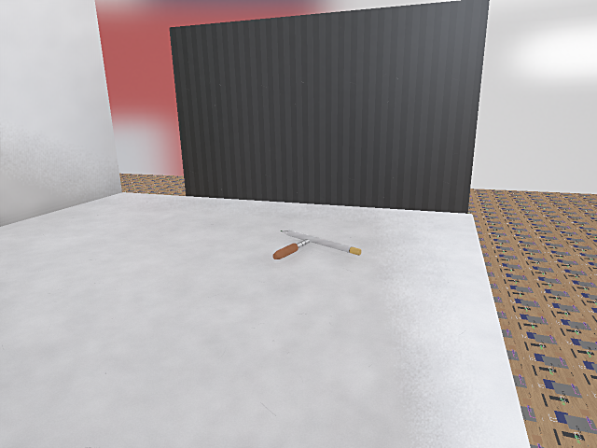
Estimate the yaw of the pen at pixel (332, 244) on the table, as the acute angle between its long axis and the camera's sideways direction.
43°.
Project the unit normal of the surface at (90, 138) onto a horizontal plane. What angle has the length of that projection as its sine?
90°.
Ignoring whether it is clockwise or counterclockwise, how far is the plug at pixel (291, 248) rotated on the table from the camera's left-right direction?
54°.
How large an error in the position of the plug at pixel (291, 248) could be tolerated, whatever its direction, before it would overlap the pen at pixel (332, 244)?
0.8 centimetres.
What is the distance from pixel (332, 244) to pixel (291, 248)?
5.7 centimetres.
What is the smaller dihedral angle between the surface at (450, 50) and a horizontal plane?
90°.
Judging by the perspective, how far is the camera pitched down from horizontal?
16°.
